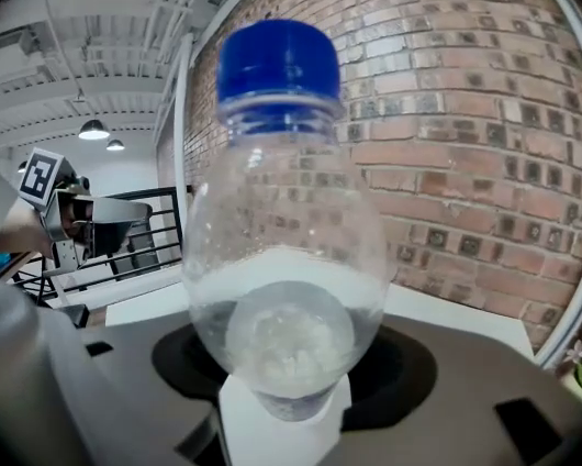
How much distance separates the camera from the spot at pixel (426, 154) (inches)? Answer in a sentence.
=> The spot at pixel (426, 154) is at a depth of 11.3 inches.
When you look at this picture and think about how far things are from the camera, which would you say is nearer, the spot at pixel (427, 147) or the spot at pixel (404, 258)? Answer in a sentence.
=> The nearer to the camera, of the spot at pixel (427, 147) and the spot at pixel (404, 258), is the spot at pixel (427, 147).
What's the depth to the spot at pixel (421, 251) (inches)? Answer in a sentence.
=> The spot at pixel (421, 251) lies at roughly 13.6 inches from the camera.
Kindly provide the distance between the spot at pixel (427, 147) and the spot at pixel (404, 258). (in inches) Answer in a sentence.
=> The Euclidean distance from the spot at pixel (427, 147) to the spot at pixel (404, 258) measures 10.8 inches.
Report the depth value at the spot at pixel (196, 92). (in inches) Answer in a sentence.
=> The distance from the camera to the spot at pixel (196, 92) is 44.9 inches.
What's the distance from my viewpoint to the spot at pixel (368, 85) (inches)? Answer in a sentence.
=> Looking through the camera, the spot at pixel (368, 85) is about 12.5 inches away.
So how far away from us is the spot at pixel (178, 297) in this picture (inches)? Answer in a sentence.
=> In camera coordinates, the spot at pixel (178, 297) has a depth of 14.4 inches.
